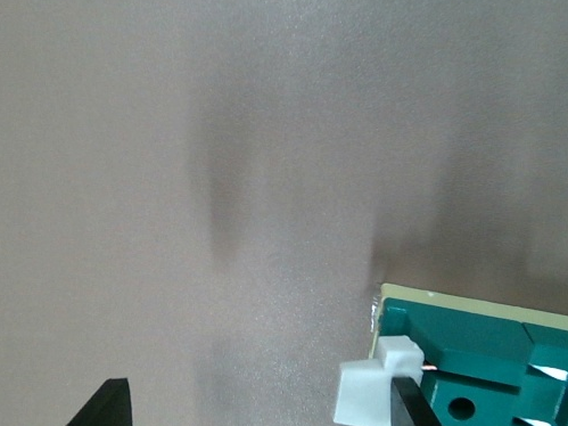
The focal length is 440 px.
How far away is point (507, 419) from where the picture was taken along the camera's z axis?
0.460 feet

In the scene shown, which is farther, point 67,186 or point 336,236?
point 67,186

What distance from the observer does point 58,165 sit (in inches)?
8.15

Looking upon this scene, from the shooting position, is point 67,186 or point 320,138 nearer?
point 320,138

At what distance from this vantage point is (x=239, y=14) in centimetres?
17.5

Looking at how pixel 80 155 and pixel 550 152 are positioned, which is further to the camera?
pixel 80 155

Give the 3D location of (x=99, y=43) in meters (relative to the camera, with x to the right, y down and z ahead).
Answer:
(-0.079, -0.072, 0.190)

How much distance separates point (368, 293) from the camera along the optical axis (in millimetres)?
190

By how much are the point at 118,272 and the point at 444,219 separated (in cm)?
15.2

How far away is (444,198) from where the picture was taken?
0.175m

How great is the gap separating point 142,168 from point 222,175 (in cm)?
3.8

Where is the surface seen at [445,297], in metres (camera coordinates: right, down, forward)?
(0.066, 0.034, 0.176)

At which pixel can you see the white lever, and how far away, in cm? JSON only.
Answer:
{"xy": [372, 399], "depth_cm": 14.6}

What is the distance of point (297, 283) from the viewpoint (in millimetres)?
195

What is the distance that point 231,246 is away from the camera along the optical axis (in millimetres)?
198

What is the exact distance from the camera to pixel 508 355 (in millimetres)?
140

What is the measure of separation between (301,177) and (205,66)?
0.197 feet
